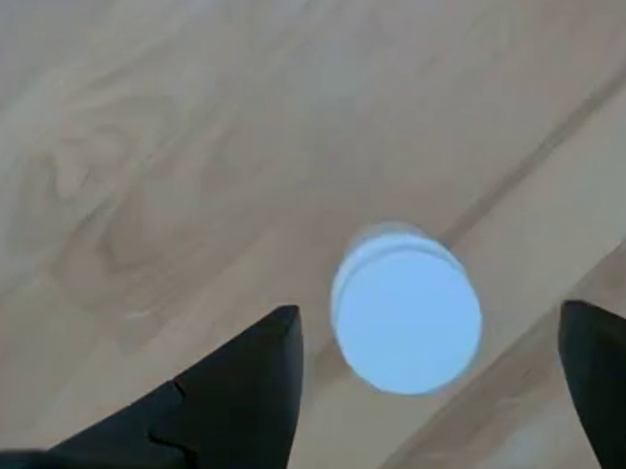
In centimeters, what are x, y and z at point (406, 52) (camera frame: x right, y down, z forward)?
(3.3, -6.5, 19.9)

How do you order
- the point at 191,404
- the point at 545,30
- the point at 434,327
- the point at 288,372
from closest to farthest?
the point at 191,404
the point at 288,372
the point at 434,327
the point at 545,30

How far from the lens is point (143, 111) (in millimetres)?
209

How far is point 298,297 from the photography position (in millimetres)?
214

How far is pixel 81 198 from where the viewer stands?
215 millimetres

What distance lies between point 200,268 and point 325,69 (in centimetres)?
8.5

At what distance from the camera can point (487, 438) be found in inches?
8.49

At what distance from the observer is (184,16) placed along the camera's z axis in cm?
20.3

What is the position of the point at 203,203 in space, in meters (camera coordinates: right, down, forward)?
(-0.039, -0.011, 0.212)

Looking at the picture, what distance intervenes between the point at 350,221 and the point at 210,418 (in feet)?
0.48

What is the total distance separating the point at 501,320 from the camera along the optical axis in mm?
209

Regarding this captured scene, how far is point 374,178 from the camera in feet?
0.68

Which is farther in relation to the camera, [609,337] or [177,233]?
[177,233]

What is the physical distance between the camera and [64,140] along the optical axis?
8.36 inches

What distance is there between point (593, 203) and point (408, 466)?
122 millimetres

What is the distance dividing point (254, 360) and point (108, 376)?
0.16 meters

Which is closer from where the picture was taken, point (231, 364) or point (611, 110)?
point (231, 364)

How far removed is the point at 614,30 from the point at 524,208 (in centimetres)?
7.1

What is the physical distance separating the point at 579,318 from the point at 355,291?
0.192ft

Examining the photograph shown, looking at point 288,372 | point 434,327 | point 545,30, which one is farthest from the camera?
point 545,30

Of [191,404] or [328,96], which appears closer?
[191,404]

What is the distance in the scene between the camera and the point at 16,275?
0.724ft

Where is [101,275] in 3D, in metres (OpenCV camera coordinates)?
(-0.076, 0.015, 0.218)
